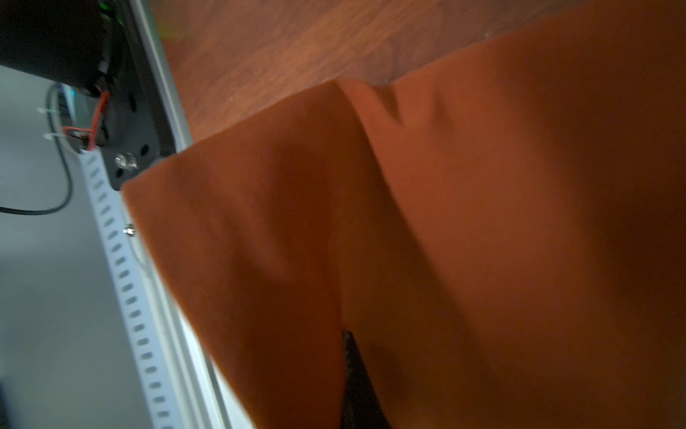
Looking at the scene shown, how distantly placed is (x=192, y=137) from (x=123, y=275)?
0.132 meters

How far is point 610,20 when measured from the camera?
2.89 inches

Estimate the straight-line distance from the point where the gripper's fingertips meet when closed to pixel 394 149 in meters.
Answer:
0.078

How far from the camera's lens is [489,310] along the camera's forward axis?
0.292 ft

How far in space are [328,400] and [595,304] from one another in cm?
8.9

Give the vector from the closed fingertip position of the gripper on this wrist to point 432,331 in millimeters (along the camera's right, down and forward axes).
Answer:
(40, -5, 3)

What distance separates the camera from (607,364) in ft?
0.257

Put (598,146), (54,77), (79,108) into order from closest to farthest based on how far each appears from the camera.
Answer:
(598,146)
(54,77)
(79,108)

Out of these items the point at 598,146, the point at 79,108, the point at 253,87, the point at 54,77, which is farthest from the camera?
the point at 79,108

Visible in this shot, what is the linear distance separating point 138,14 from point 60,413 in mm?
382

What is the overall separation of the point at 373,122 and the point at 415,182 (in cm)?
2.9

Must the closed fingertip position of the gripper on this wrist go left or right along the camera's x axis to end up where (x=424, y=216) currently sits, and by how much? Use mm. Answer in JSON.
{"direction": "right", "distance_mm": 35}

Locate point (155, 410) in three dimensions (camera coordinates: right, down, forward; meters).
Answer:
(-0.145, 0.150, 0.195)

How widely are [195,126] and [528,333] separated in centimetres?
19.6

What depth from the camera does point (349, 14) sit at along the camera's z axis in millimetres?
112

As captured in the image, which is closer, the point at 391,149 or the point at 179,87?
the point at 391,149

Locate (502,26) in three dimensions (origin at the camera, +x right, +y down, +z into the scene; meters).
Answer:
(0.063, -0.064, 0.089)

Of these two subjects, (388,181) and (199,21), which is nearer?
(388,181)

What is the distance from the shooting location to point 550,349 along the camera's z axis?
0.083 m

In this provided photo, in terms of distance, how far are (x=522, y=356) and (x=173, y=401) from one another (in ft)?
0.762

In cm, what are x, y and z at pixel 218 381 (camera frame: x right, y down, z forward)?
(-7.9, 10.9, 16.6)

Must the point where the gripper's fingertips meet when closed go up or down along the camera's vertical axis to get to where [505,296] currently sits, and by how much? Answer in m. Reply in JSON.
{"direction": "up", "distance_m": 0.022}

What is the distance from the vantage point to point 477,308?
0.091 meters

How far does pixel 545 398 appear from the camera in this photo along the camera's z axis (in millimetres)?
87

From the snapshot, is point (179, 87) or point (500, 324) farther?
point (179, 87)

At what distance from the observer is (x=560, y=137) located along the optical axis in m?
0.077

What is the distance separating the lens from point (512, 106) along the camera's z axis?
8.2 cm
